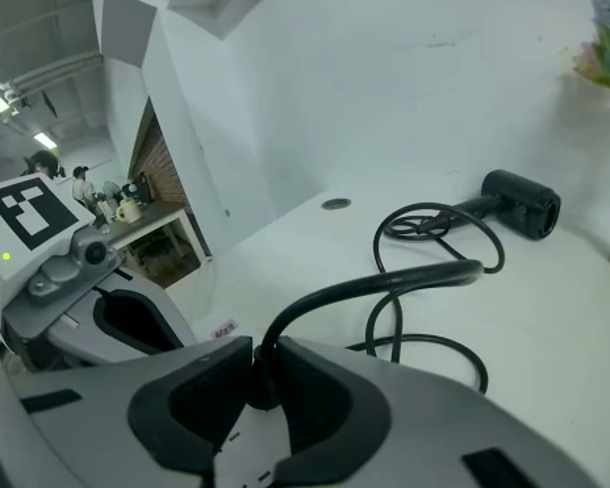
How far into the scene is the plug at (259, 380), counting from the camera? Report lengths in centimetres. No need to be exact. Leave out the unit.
10
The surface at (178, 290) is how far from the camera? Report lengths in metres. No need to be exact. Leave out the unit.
0.28
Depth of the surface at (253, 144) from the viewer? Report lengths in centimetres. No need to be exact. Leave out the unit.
64
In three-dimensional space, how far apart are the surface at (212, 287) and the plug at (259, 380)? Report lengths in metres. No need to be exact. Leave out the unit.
0.21
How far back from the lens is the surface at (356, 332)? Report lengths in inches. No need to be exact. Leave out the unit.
7
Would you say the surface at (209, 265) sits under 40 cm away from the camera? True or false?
True.
